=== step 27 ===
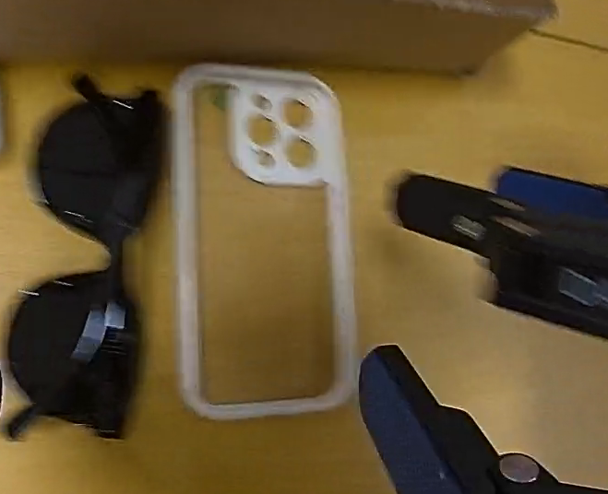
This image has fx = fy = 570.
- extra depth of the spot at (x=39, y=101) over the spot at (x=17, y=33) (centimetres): 3.2
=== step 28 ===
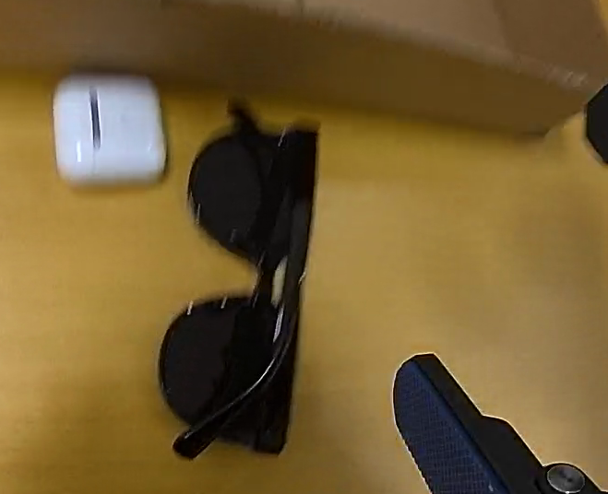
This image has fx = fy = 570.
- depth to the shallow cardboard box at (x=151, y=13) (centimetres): 16.8
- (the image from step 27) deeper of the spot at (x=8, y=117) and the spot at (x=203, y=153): spot at (x=203, y=153)
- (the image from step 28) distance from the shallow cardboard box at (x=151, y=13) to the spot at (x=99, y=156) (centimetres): 6.0
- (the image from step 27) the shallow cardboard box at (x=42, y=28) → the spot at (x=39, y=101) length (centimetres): 3.8
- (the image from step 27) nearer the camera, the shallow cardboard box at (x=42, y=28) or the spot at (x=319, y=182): shallow cardboard box at (x=42, y=28)
